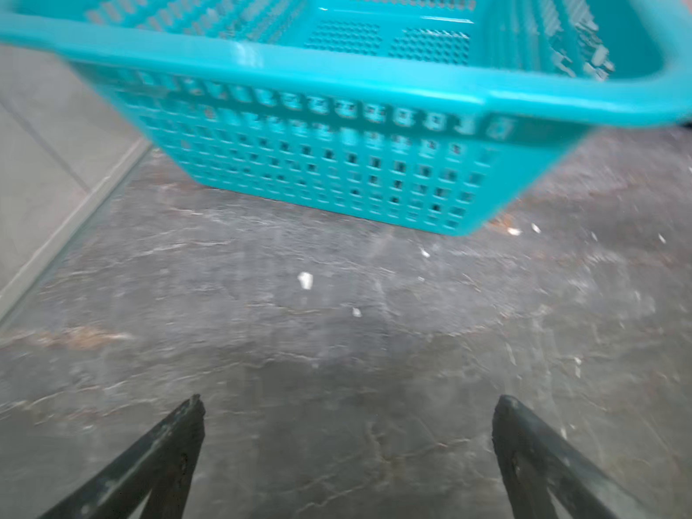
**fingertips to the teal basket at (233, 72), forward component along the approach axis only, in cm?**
3.7 centimeters

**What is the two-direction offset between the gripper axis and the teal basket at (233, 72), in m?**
0.034 meters left; 0.093 meters up

